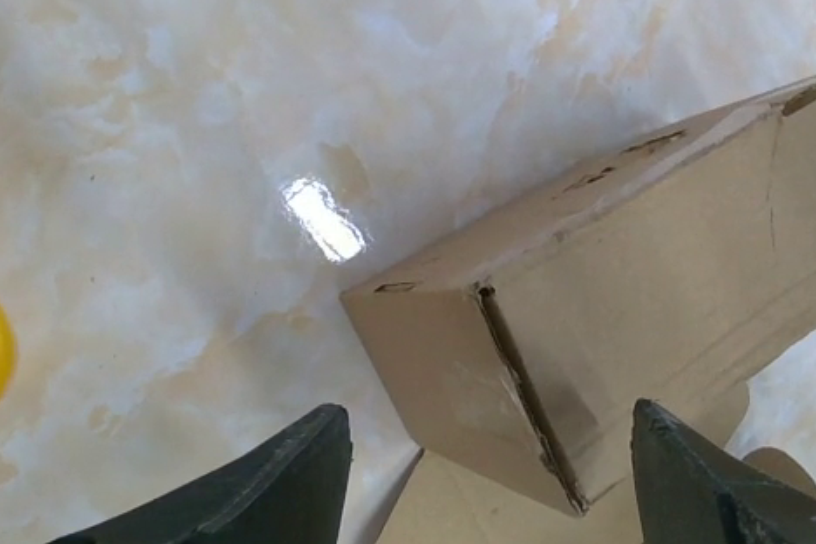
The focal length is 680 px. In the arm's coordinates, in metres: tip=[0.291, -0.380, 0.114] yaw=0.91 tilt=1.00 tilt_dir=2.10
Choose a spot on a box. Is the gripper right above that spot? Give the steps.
Box: pixel (654, 274)
Going straight down, the gripper lands at: (350, 394)
Error right in the picture ≈ 0.043 m
Error up in the picture ≈ 0.033 m
Picture right, in the arm's axes = (cos(yaw), sin(yaw)) = (cos(0.91), sin(0.91)) = (0.614, 0.790)
Picture up, in the arm's axes = (-sin(yaw), cos(yaw)) = (-0.790, 0.614)
Move = error right · picture right + error up · picture up = 0.043 · (0.614, 0.790) + 0.033 · (-0.790, 0.614) = (0.000, 0.054) m
Target = tip + move = (0.291, -0.380) + (0.000, 0.054) = (0.291, -0.326) m
Distance to move = √(0.000² + 0.054²) = 0.054 m
Lined up (within 0.02 m)? 0.054 ≥ 0.02, so no
